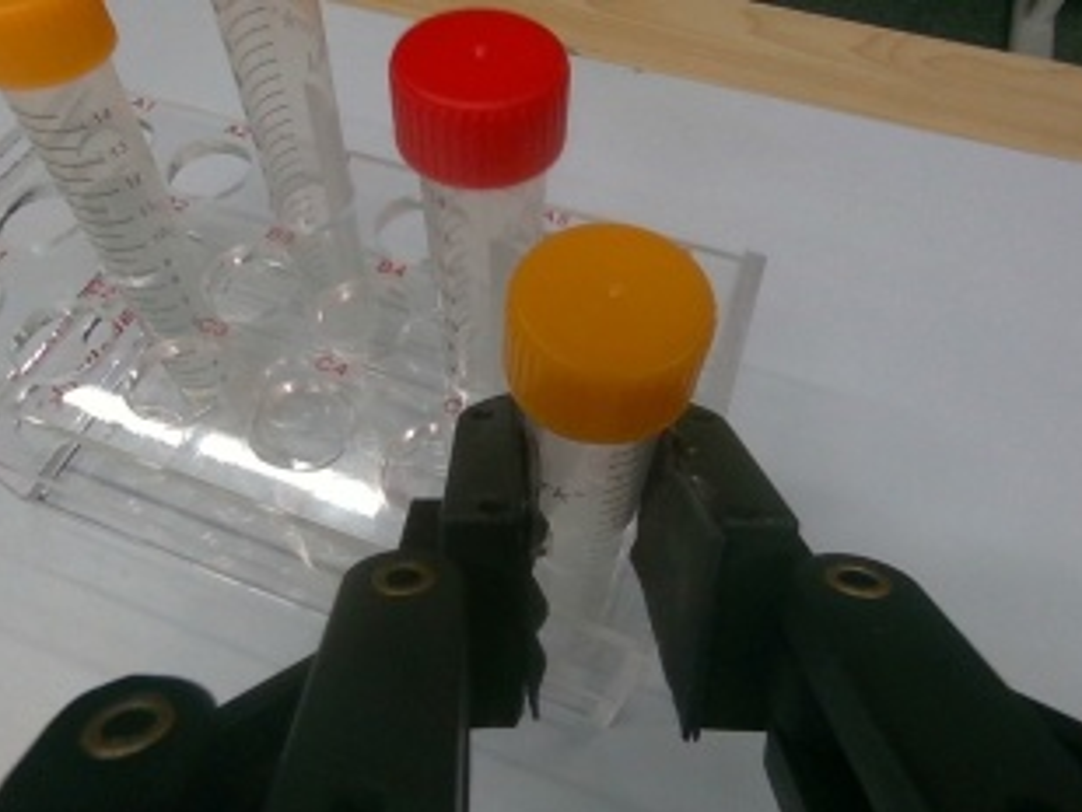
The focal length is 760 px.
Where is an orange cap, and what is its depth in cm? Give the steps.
Pixel: (611, 306)
Endpoints: (611, 225), (611, 442)
Size in the image = 442 − 225 = 217 px
True size ≈ 1.8 cm
Distance = focal length × true size ÷ size in the image = 760 × 1.8 ÷ 217 = 6.3 cm
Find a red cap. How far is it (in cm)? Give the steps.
Pixel: (477, 71)
Endpoints: (393, 99), (565, 99)
Size in the image = 565 − 393 = 172 px
True size ≈ 1.9 cm
Distance = focal length × true size ÷ size in the image = 760 × 1.9 ÷ 172 = 8.4 cm
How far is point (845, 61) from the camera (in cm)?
32.8
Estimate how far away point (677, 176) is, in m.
0.260
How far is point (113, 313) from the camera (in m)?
0.137
